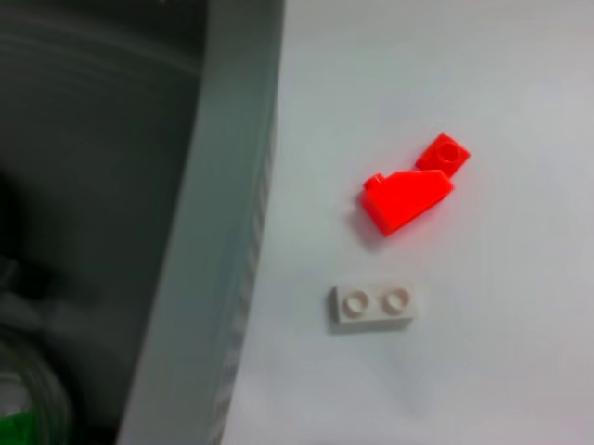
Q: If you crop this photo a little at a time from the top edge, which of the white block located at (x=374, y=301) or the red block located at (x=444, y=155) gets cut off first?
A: the red block
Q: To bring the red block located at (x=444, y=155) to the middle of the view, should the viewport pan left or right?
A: right
